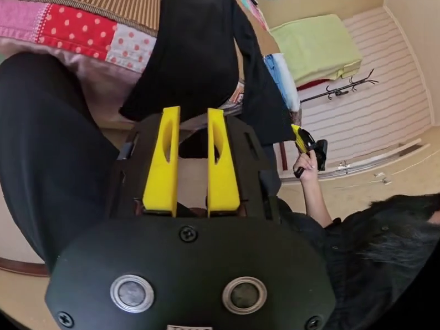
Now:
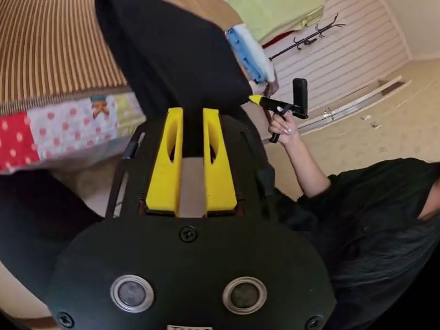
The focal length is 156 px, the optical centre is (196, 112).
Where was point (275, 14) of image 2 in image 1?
[314, 59]
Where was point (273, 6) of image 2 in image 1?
[314, 51]
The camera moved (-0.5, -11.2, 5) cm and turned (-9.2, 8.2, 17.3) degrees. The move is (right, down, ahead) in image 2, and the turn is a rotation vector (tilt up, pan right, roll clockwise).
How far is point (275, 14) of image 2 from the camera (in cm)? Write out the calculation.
In image 1: (314, 59)
Lens distortion: too large to triangulate
Depth ~ 159.5 cm
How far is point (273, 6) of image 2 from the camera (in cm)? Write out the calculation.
In image 1: (314, 51)
Lens distortion: too large to triangulate
Depth ~ 156.6 cm
